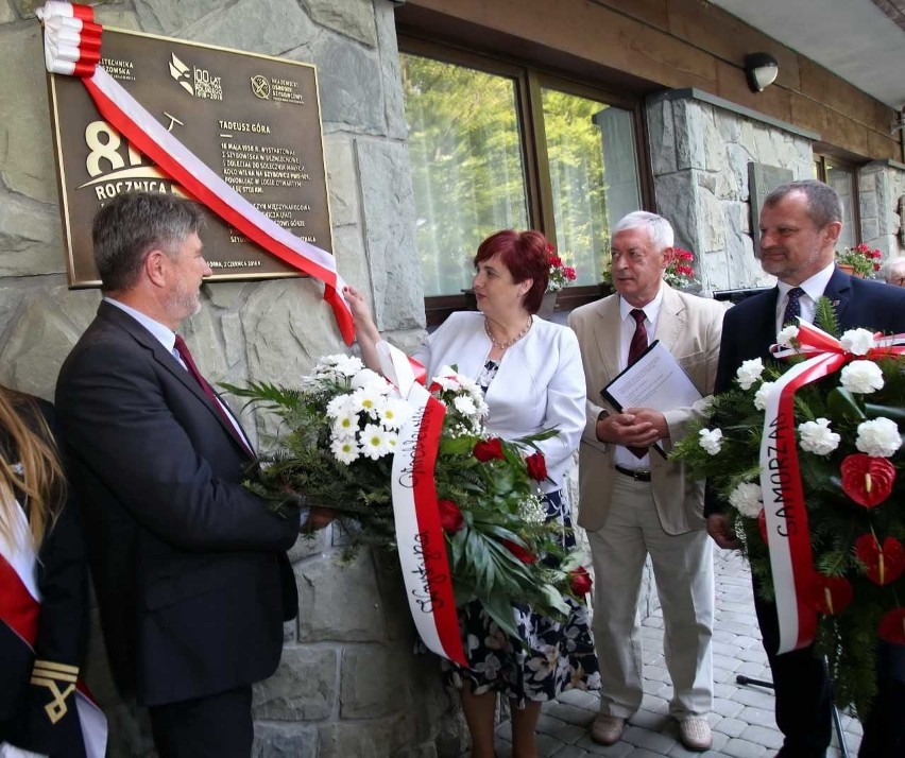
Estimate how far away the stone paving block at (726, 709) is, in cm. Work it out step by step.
Endpoints: (712, 712), (746, 712)
Physical size ~ 14.5 cm
Size in the image = 746 - 712 = 34 px
Focal length ~ 760 px
Distance from the camera = focal length * physical size / size in the image = 760 * 14.5 / 34 = 324.1 cm
